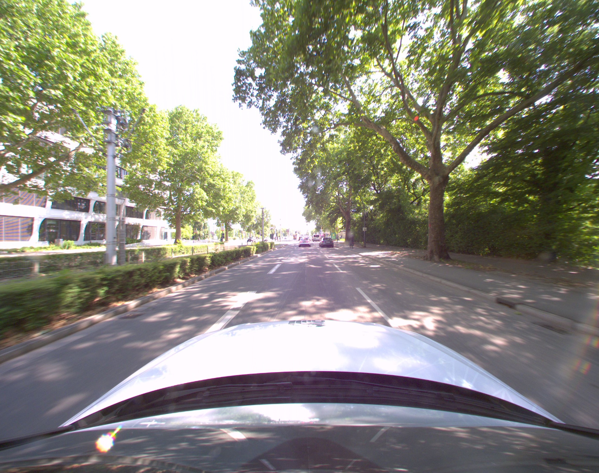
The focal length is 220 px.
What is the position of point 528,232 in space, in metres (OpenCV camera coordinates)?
(10.57, -0.14, 10.52)

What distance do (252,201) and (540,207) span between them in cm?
6886

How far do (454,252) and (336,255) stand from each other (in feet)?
28.1

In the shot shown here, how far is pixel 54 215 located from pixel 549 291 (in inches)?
1893

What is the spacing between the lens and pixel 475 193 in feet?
39.8

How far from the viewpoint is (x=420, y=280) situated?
7.96 meters

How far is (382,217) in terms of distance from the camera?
2818 centimetres

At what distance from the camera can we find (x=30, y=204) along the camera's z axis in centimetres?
2864

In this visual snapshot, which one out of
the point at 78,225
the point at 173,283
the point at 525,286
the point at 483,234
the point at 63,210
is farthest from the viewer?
the point at 78,225

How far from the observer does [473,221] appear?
1366 cm

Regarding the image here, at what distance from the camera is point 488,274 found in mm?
7766

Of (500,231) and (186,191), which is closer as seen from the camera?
(500,231)

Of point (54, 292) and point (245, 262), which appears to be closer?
point (54, 292)

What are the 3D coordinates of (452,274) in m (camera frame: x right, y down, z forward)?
(5.46, 1.44, 8.25)

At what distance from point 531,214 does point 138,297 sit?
15589mm

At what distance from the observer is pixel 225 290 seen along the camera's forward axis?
21.6 ft

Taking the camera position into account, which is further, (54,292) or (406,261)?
(406,261)

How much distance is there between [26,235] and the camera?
2807 cm

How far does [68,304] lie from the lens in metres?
4.34

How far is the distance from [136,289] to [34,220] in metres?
37.9

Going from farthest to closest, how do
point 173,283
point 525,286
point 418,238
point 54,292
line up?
point 418,238
point 173,283
point 525,286
point 54,292

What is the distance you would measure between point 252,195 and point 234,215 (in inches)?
473

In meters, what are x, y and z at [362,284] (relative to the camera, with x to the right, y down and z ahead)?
(1.88, 1.57, 7.24)
